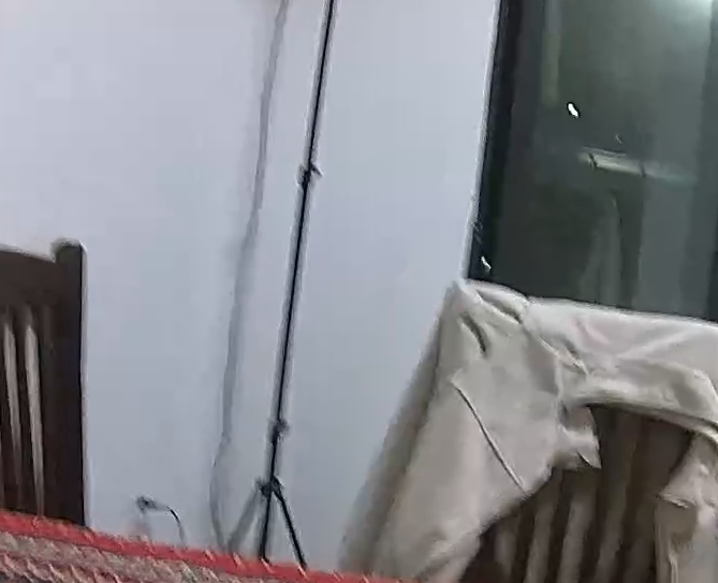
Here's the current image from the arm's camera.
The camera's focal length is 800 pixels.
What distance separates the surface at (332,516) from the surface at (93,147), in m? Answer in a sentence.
The distance from the surface at (332,516) to the surface at (93,147) is 1.028 metres.
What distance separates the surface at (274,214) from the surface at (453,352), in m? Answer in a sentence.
The distance from the surface at (274,214) to the surface at (453,352) is 0.754 metres.
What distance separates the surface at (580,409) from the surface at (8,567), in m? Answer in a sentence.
The distance from the surface at (580,409) to the surface at (8,567) is 0.810 metres.
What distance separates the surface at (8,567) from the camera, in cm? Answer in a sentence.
The range from the camera to the surface at (8,567) is 49.2 centimetres.
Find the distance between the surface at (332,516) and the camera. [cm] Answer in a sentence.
The surface at (332,516) has a depth from the camera of 177.4 centimetres.
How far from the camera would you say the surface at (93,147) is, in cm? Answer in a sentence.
Measured from the camera, the surface at (93,147) is 112.8 centimetres away.
